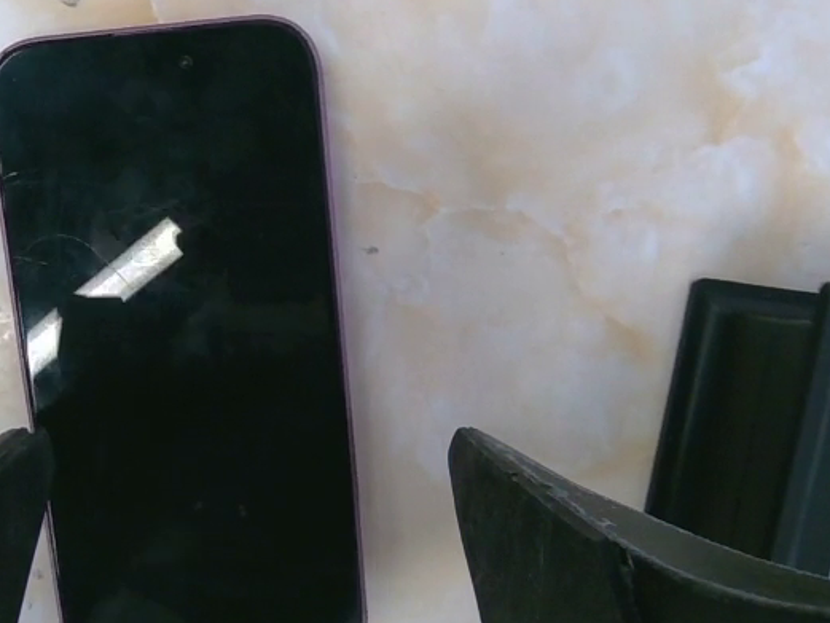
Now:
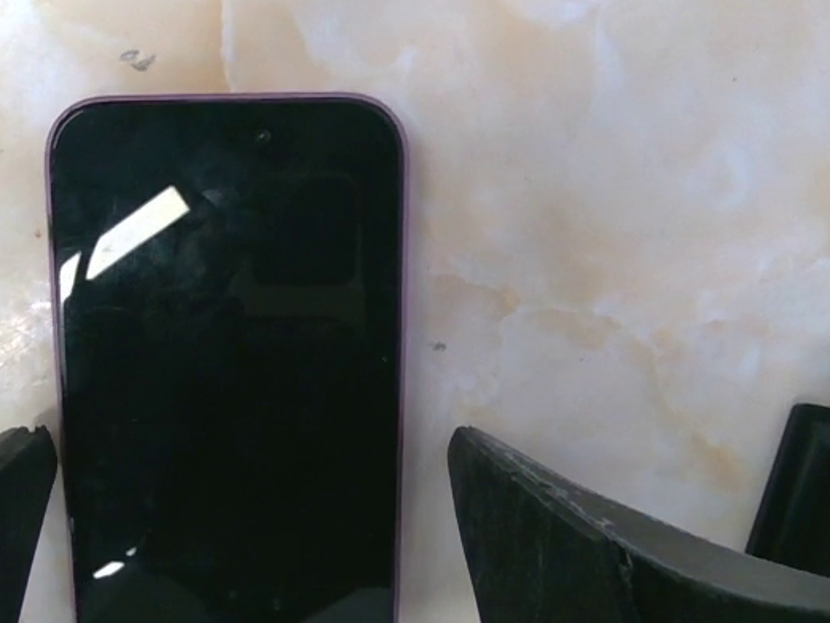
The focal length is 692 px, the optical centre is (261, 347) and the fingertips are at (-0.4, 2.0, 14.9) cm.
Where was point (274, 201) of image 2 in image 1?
[202, 122]
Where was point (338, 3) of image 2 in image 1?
out of view
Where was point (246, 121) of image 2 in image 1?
[169, 49]
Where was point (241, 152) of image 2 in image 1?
[167, 78]
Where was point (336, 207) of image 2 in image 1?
[262, 123]
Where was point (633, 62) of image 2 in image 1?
out of view
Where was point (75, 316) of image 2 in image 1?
[26, 245]
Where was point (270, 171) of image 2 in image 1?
[194, 94]
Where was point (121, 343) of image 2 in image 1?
[71, 268]
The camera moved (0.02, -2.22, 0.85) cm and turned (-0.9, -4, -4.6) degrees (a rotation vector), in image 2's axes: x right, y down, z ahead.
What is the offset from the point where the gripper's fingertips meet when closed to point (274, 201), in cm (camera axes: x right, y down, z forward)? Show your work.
Same point in image 1: (202, 122)
Lens distortion: small
With the camera's turn undone = (202, 122) rotated by (0.9, 4, 4.6) degrees = (269, 108)
Disparity in y = 108 − 201 = -93 px
Pixels from centre = 108 − 347 = -239 px
Depth = (focal length × move down − pixels from centre × move ahead) ÷ disparity = (692 × (-2.22) − (-239) × 0.85) ÷ (-93) = (-1536.24 − (-203.15)) ÷ (-93) = -1333.09 ÷ (-93) = 14.3 cm
Right of the camera = (x − centre x) × depth ÷ focal length = (274 − 261) × 14.3 ÷ 692 = 0.3 cm
Down from the camera = (y − centre y) × depth ÷ focal length = (201 − 347) × 14.3 ÷ 692 = -3.0 cm
From the fingertips = (right, down, depth) − fingertips = (0.3, -3.0, 14.3) − (-0.4, 2.0, 14.9) = (0.7, -5.0, -0.6) cm
Would closing now pinch that exact spot? no
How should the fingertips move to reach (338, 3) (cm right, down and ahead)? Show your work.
Same point in image 1: out of view, so can't triangulate
Estimated depth ≈ 14.0 cm
Right of the camera = (x − centre x) × depth ÷ focal length = (338 − 261) × 14.0 ÷ 692 = 1.6 cm
Down from the camera = (y − centre y) × depth ÷ focal length = (3 − 347) × 14.0 ÷ 692 = -7.0 cm
From the fingertips = (right, down, depth) − fingertips = (1.6, -7.0, 14.0) − (-0.4, 2.0, 14.9) = (2.0, -9.0, -0.9) cm
Would closing now pinch that exact spot? no
